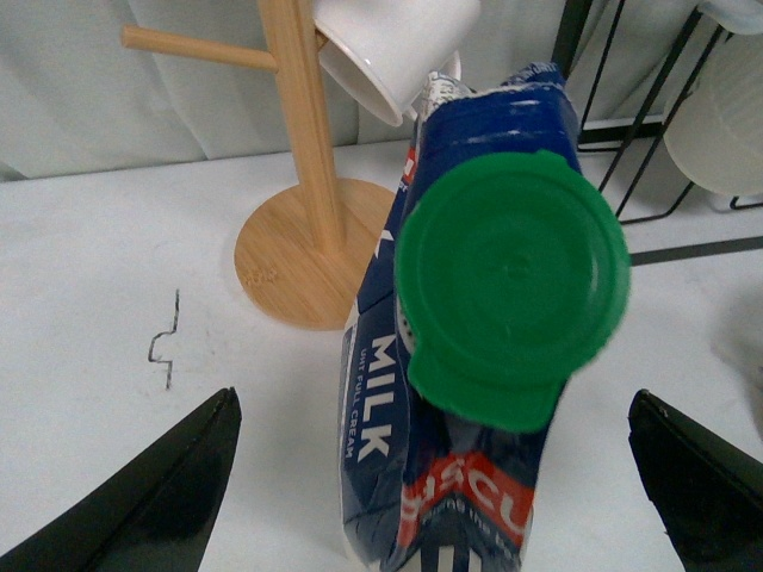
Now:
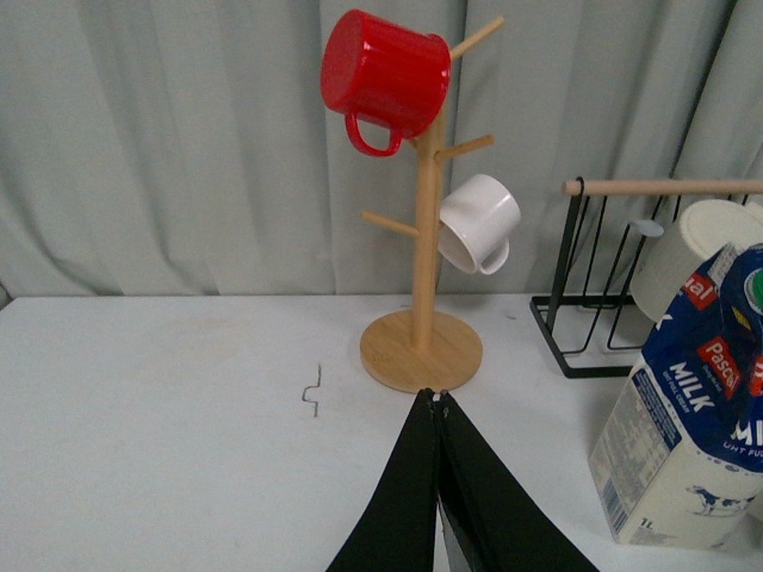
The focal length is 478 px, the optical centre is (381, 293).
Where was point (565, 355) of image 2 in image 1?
hidden
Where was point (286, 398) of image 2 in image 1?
[123, 359]
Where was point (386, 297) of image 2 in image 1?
[284, 157]
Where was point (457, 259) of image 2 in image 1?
[367, 97]
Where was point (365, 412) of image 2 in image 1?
[244, 372]
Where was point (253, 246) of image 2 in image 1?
[28, 99]
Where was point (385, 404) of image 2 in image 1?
[274, 353]
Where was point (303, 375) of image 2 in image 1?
[151, 315]
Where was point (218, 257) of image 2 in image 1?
out of view
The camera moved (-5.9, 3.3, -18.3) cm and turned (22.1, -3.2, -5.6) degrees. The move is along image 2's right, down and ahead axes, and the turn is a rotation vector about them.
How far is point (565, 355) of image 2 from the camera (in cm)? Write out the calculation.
Match in image 1: hidden, so can't triangulate
Estimated depth ≈ 48.5 cm
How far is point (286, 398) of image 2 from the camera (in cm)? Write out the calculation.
Match in image 1: (123, 359)
Lens distortion: small
Without the rotation = (123, 359) rotated by (-22.1, 3.2, 5.6) degrees = (111, 534)
Disparity in x = 111 − 286 = -175 px
Pixels from centre = 111 − 381 = -270 px
Depth = (focal length × move right − pixels from centre × move ahead) ÷ disparity = (478 × (-5.9) − (-270) × (-18.3)) ÷ (-175) = (-2820.2 − 4941) ÷ (-175) = -7761.2 ÷ (-175) = 44.3 cm
